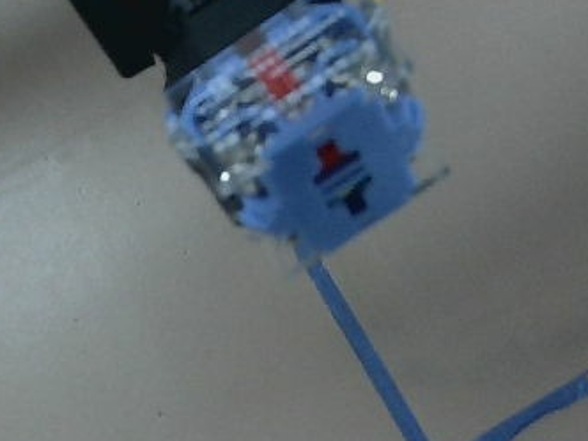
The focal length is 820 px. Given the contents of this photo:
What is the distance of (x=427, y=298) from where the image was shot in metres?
0.442

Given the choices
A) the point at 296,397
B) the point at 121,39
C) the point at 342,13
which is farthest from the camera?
the point at 296,397

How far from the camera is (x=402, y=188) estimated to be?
178 mm

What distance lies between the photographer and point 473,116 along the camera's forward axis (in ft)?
1.499

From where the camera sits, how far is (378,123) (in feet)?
0.532

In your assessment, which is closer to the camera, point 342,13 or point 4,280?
point 342,13

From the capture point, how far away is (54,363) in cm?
43.7

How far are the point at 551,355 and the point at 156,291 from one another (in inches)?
8.10

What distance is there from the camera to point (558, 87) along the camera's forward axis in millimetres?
459

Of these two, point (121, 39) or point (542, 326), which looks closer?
point (121, 39)

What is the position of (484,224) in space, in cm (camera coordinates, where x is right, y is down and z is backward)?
(9.9, 0.1, -44.8)

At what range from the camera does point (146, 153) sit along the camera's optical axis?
45.4 cm

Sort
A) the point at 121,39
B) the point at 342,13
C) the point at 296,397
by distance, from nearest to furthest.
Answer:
the point at 342,13, the point at 121,39, the point at 296,397

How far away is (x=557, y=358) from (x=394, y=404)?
8.5 centimetres

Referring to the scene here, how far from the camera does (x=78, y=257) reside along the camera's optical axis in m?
0.445

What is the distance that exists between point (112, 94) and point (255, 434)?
0.663ft

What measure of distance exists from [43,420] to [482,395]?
0.748 ft

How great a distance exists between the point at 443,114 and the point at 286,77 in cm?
31.2

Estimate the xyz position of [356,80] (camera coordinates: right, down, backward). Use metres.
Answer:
(0.012, -0.027, -0.158)

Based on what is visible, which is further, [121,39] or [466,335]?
[466,335]

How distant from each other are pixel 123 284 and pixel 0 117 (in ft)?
0.397

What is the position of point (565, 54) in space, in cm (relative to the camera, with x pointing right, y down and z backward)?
(14.7, -9.1, -46.2)

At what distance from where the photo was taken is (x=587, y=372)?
43.7cm
